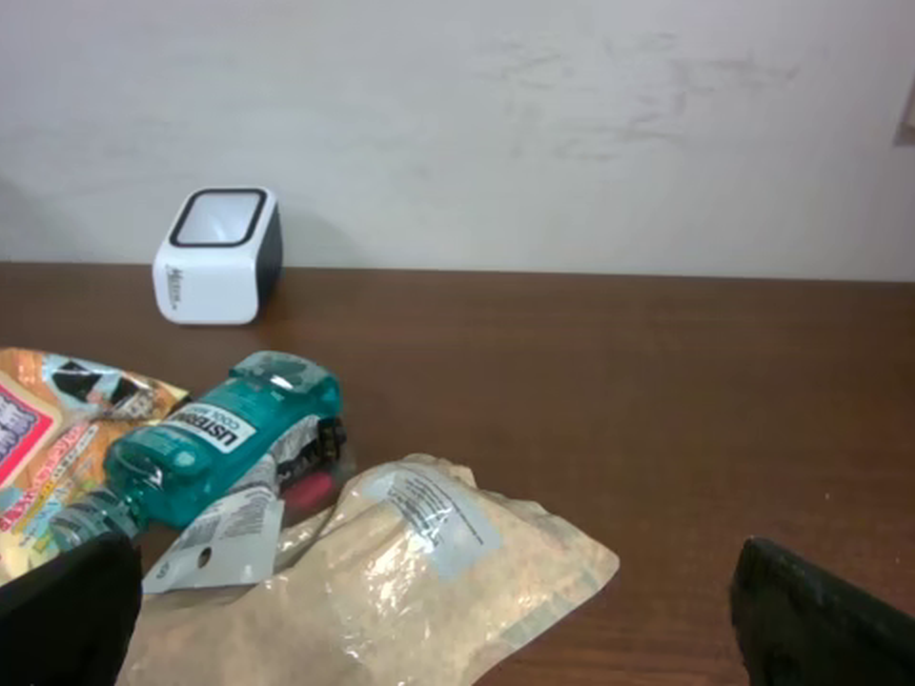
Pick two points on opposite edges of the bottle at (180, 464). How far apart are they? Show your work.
Physical size ≈ 17.1 cm
Edges: (58, 542), (327, 372)
Size in the image = √((327 − 58)² + (542 − 372)²) = 318 px
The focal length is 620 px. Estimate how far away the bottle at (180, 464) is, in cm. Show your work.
Depth = focal length × physical size / size in the image = 620 × 17.1 / 318 = 33.3 cm
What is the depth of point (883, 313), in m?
0.528
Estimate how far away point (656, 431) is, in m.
0.396
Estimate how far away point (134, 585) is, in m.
0.094
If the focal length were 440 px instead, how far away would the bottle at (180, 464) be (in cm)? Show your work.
Depth = focal length × physical size / size in the image = 440 × 17.1 / 318 = 23.7 cm
